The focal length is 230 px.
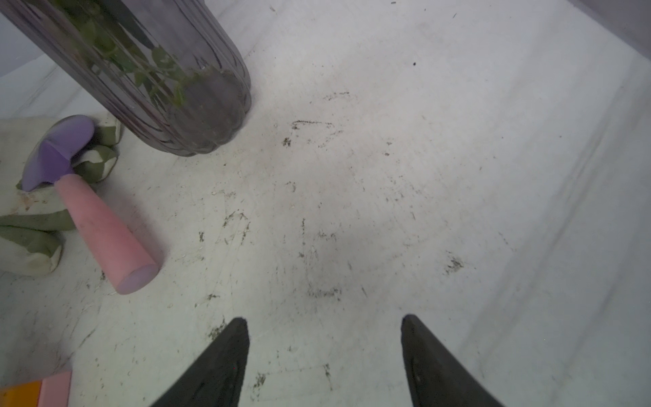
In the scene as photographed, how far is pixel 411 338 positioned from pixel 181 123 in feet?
0.59

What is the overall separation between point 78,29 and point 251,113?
0.355 ft

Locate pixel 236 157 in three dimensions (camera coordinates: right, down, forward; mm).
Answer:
(-72, -31, 192)

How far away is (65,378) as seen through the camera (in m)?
0.16

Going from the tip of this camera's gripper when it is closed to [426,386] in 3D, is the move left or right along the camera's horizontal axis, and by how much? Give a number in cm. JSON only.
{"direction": "right", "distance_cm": 3.6}

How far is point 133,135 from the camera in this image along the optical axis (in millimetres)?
218

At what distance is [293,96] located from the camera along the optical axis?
0.663 ft

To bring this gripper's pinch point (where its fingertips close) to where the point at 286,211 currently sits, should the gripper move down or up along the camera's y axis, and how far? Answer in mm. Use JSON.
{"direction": "up", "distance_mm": 40}

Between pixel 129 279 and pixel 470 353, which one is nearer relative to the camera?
pixel 470 353

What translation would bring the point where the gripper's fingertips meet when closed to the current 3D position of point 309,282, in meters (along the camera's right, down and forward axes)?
(-0.007, 0.003, 0.058)

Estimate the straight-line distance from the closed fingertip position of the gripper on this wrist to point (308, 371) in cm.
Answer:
6.4

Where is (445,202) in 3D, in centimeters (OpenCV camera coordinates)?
(8.3, 0.4, 15.4)

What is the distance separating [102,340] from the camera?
0.536 ft

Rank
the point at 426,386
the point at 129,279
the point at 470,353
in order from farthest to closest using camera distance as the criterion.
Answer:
1. the point at 129,279
2. the point at 470,353
3. the point at 426,386

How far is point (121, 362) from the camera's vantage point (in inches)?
6.16

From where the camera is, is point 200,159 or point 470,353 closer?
point 470,353

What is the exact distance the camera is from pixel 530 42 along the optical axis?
0.593 feet

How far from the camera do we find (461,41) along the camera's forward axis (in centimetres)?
19.2

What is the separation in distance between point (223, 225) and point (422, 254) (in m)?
0.14

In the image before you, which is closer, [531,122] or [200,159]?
[531,122]

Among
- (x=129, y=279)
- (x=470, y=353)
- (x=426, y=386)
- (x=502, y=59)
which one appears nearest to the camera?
(x=426, y=386)

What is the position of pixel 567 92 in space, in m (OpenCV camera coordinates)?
(0.176, -0.070, 0.164)

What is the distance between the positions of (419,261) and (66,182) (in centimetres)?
26.3

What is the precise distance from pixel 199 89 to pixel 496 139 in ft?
0.68

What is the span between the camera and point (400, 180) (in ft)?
0.54

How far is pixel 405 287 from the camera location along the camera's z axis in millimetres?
143

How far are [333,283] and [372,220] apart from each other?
0.05m
